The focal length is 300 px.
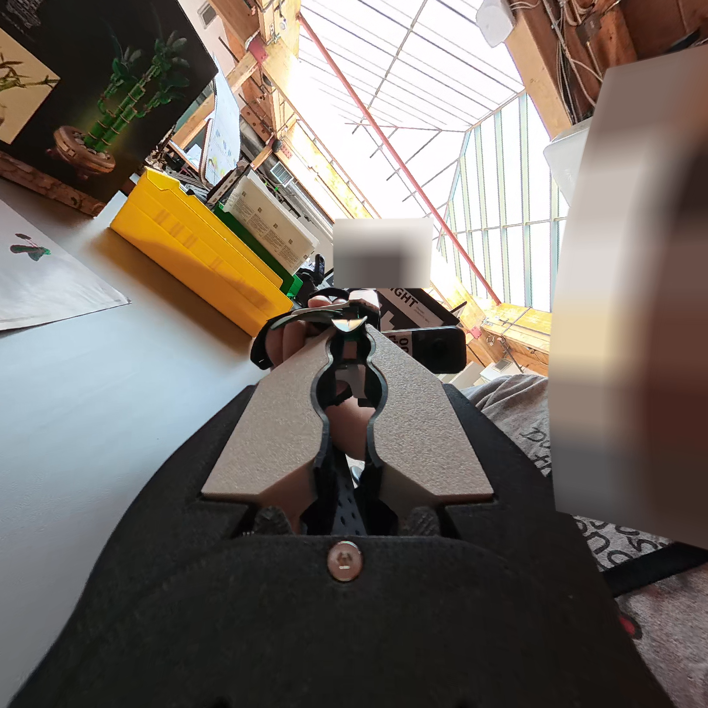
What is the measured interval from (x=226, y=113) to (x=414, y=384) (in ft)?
5.144

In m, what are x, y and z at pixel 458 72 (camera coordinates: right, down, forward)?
(1.659, -4.483, 4.730)

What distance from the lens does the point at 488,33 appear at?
78.44 inches

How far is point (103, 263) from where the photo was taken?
0.343 m

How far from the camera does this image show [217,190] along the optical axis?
1.095 m

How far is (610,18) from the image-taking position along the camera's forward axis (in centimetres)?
190.4

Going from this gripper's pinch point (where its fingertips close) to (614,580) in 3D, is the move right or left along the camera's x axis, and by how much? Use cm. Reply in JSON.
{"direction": "right", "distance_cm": 18.4}

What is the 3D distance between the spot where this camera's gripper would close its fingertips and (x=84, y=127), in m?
0.424

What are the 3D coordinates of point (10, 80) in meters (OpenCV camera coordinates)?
(-0.313, -0.249, 0.271)

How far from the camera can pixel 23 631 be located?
10.7 centimetres

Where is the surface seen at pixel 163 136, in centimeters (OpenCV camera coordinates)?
(-25.9, -29.6, 40.3)

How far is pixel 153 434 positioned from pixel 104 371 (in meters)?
0.062

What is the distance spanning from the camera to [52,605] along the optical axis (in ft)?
0.382

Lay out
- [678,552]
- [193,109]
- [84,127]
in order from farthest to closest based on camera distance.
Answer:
1. [193,109]
2. [84,127]
3. [678,552]

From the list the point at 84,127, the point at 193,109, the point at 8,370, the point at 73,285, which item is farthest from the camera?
the point at 193,109

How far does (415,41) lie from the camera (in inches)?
184.81

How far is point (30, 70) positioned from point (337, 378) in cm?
41.8

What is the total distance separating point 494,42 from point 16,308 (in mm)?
2983

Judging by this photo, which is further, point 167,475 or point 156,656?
point 167,475

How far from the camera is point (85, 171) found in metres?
0.363

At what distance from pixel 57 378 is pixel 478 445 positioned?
0.819 ft

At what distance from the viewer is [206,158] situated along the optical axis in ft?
3.646

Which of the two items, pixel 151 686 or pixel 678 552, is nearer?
pixel 151 686

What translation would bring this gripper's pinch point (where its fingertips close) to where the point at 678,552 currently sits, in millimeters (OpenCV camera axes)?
(221, 149, 49)

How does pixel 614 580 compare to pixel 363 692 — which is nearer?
pixel 363 692

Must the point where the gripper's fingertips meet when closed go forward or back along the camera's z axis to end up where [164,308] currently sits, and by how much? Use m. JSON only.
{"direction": "forward", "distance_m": 0.226}

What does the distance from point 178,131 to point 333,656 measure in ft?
19.782
